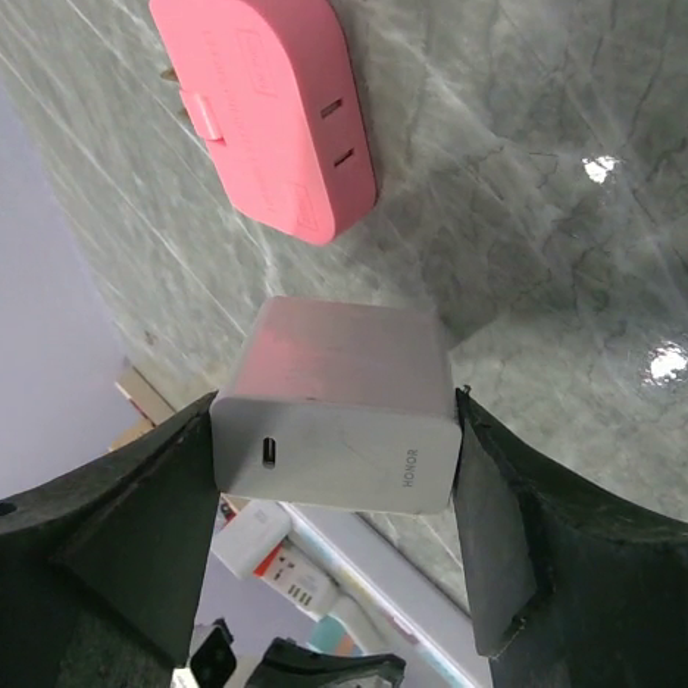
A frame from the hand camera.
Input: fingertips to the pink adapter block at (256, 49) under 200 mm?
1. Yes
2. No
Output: 1
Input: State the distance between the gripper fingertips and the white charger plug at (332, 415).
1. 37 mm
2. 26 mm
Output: 2
